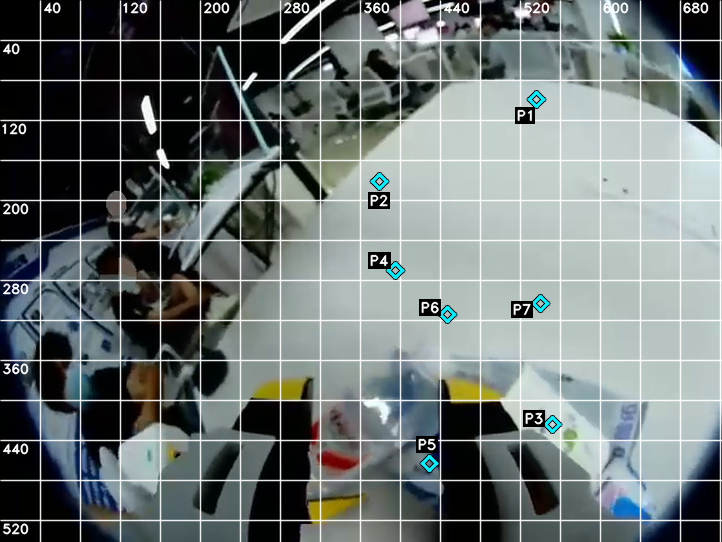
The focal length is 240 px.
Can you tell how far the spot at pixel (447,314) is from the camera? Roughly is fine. 212 mm.
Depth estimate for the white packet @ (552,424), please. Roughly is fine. 72 mm.
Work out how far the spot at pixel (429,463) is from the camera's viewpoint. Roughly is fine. 137 mm.
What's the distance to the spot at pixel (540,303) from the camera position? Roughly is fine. 171 mm.
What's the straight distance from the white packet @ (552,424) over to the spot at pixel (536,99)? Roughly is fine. 652 mm.
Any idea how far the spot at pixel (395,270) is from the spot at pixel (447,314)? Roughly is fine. 85 mm.
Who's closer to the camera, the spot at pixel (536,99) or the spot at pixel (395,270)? The spot at pixel (395,270).
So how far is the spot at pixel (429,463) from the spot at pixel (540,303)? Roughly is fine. 162 mm.
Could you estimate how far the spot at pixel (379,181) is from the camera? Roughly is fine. 408 mm.
